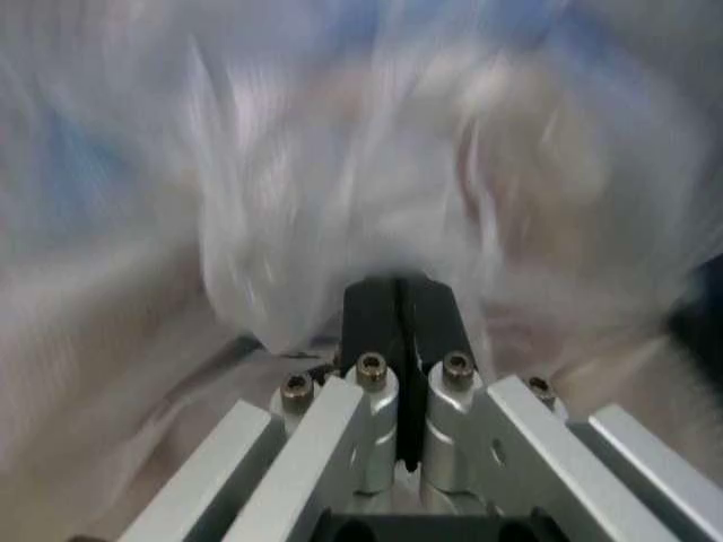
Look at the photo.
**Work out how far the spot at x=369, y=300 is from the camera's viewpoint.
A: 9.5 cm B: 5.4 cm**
A

